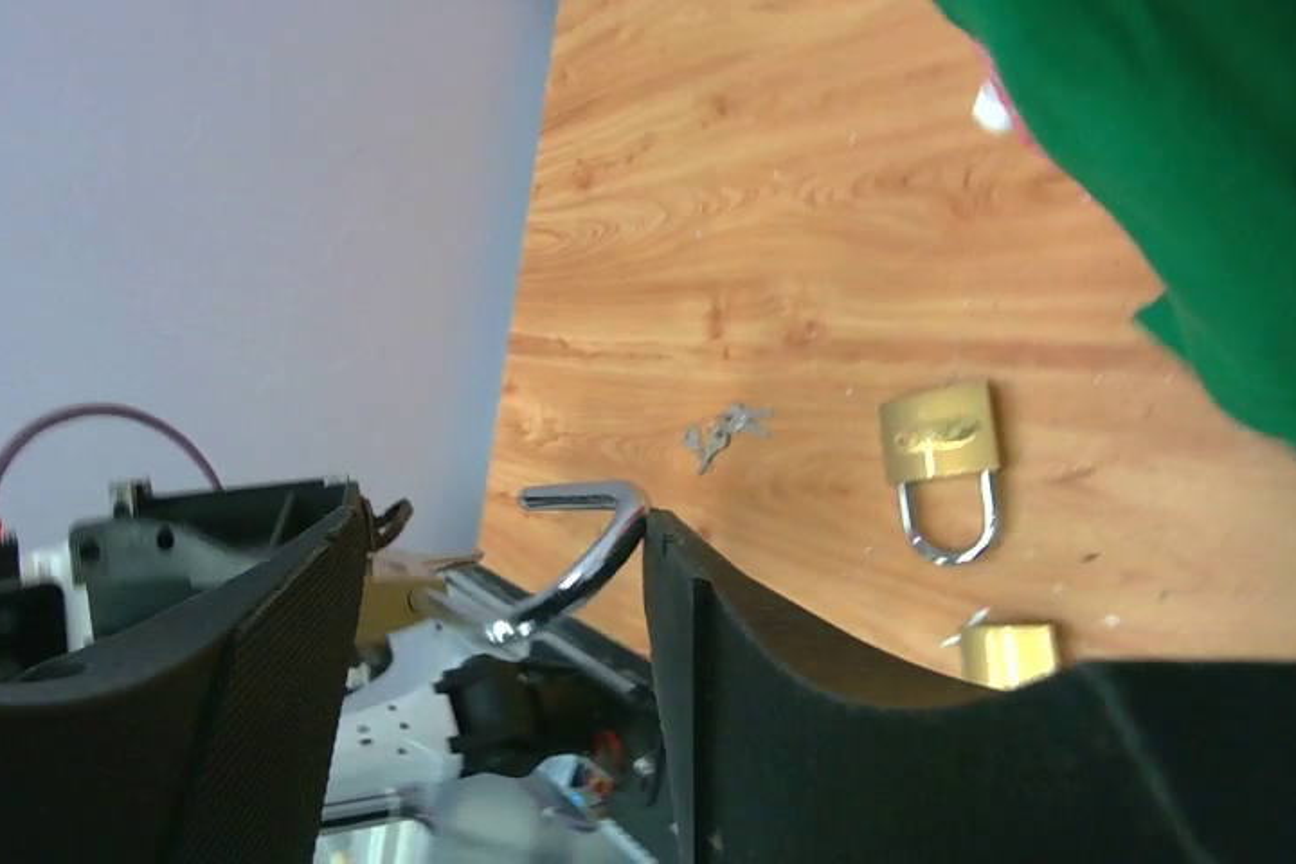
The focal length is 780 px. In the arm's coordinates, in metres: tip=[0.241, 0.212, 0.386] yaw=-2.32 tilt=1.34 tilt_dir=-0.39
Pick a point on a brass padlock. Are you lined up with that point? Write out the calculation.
Brass padlock: pixel (938, 422)
Where the gripper would land if lowered vertically: (1201, 599)
Offset right in the picture ≈ -0.097 m
Offset up in the picture ≈ 0.104 m
Picture right, in the arm's axes = (cos(yaw), sin(yaw)) = (cos(-2.32), sin(-2.32)) = (-0.681, -0.732)
Picture up, in the arm's axes = (-sin(yaw), cos(yaw)) = (0.732, -0.681)
Move = offset right × picture right + offset up × picture up = -0.097 × (-0.681, -0.732) + 0.104 × (0.732, -0.681) = (0.142, 0.000) m
Goal = tip + move = (0.241, 0.212) + (0.142, 0.000) = (0.383, 0.212) m
Length of the move = √(0.142² + 0.000²) = 0.142 m
Lined up (within 0.02 m)? 0.142 ≥ 0.02, so no
